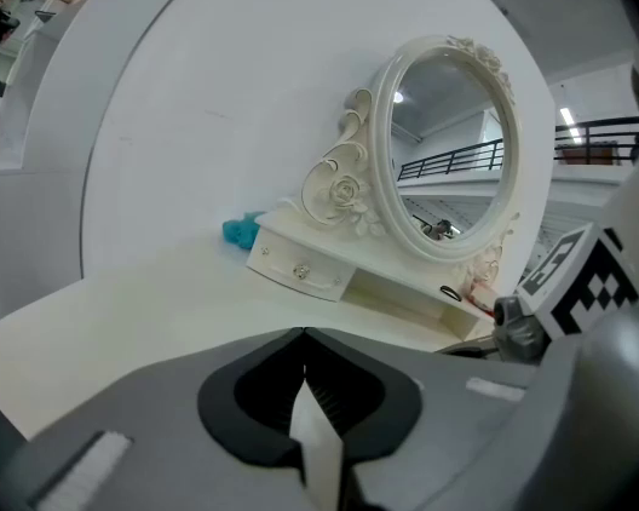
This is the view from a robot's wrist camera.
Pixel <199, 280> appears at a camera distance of 197 mm.
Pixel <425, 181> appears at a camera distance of 4277 mm.
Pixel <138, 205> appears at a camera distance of 351 mm.
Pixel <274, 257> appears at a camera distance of 276 mm.
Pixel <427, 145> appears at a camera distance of 4292 mm.
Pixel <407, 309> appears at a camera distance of 452 mm.
